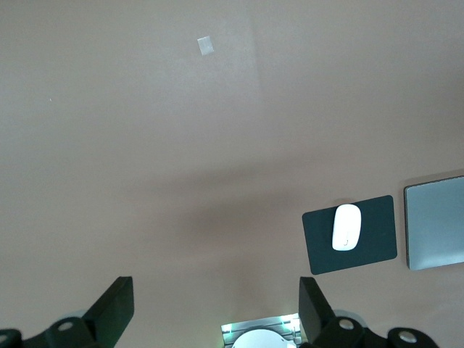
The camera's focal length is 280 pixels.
Give me the signed offset of the closed grey laptop from the camera along each of the axes x right, y up, z backward, in inches. [17.9, -3.9, -24.8]
Using the camera axes x right, y up, z backward, what are the x, y, z coordinates of the white mouse in inches? [9.8, -4.4, -24.3]
